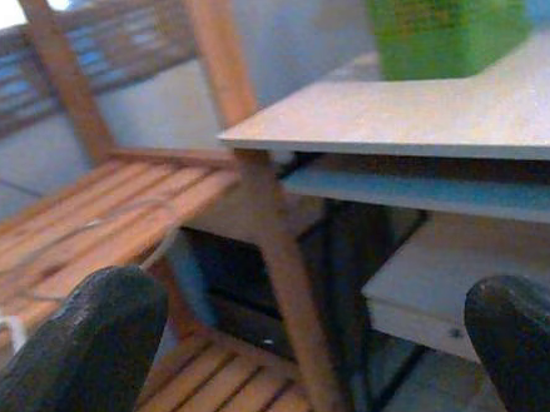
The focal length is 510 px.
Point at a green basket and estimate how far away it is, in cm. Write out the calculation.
Position in the image: (445, 20)
Edges: (376, 38), (523, 4)
Size in pixels = √((523 − 376)² + (38 − 4)²) = 151 px
Real size ≈ 17.7 cm
Depth = focal length × real size ÷ size in pixels = 510 × 17.7 ÷ 151 = 59.8 cm
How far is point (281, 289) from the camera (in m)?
0.819
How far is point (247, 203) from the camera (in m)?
0.738
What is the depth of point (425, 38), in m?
0.605
